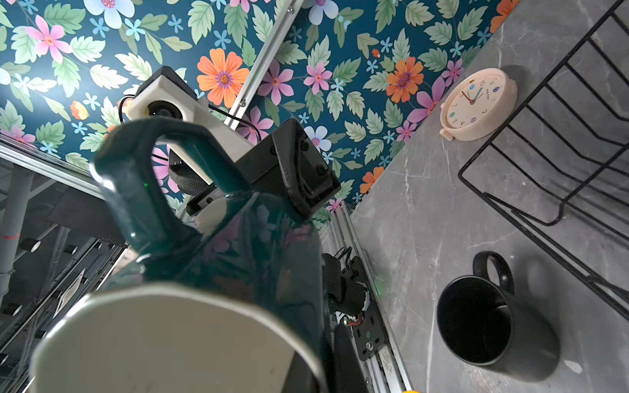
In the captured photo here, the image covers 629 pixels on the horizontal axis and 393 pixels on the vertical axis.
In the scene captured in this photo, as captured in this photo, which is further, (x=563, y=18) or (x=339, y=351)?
(x=563, y=18)

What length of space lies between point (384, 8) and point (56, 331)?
2.267 ft

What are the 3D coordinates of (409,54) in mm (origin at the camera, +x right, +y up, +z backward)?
(235, 328, -612)

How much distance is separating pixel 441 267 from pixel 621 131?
27.3 cm

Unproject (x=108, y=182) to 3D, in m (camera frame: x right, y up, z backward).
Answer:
(-0.051, 0.003, -0.065)

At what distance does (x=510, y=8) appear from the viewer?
581 millimetres

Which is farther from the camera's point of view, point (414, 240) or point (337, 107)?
point (337, 107)

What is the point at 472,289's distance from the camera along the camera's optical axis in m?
0.290

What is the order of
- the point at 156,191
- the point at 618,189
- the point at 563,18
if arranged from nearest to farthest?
the point at 156,191 → the point at 618,189 → the point at 563,18

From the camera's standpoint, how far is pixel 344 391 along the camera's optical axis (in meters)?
0.064

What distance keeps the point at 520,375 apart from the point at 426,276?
18.1cm

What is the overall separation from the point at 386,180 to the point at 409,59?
286mm

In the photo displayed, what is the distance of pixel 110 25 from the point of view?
530mm

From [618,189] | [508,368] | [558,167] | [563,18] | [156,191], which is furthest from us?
[563,18]

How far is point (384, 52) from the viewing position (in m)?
0.603

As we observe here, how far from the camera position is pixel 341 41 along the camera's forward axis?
1.914 ft

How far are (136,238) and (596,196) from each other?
1.427 feet

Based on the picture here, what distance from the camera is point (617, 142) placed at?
288mm

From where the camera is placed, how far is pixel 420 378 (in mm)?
374

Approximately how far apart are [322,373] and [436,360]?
1.271 ft

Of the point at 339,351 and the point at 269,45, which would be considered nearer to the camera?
the point at 339,351

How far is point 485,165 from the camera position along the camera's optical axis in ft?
1.391

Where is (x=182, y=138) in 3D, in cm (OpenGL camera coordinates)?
(-5.1, 2.1, -10.0)
